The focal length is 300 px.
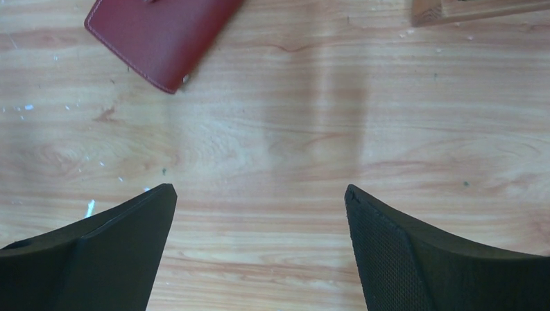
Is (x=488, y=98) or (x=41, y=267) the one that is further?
(x=488, y=98)

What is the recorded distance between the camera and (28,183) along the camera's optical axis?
0.275 m

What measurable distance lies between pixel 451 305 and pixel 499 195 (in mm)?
198

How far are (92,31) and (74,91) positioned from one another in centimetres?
6.8

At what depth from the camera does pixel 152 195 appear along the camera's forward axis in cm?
12.2

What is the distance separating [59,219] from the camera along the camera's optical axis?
282mm

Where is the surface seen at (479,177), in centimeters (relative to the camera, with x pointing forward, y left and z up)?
(21.5, -14.6, -1.6)

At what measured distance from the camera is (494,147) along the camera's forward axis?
20.8 cm

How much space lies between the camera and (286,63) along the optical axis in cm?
21.2

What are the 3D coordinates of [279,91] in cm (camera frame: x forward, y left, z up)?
(21.8, -0.3, 4.7)

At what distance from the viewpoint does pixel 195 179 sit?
249 millimetres

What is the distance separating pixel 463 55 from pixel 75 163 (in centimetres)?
31.8

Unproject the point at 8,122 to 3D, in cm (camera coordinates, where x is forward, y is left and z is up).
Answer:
(25.9, 23.9, 3.0)

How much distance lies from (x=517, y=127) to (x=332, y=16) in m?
0.145

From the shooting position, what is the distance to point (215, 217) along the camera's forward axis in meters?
0.256

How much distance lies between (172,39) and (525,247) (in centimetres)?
29.4

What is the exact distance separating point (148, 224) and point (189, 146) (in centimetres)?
12.9

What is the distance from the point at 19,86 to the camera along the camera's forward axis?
9.73 inches

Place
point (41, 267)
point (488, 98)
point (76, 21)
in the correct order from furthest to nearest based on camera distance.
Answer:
point (76, 21) → point (488, 98) → point (41, 267)

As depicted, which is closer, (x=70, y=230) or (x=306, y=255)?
(x=70, y=230)

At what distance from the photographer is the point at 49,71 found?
239mm

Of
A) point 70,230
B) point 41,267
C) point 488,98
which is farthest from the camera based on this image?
point 488,98

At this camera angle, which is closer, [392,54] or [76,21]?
[392,54]
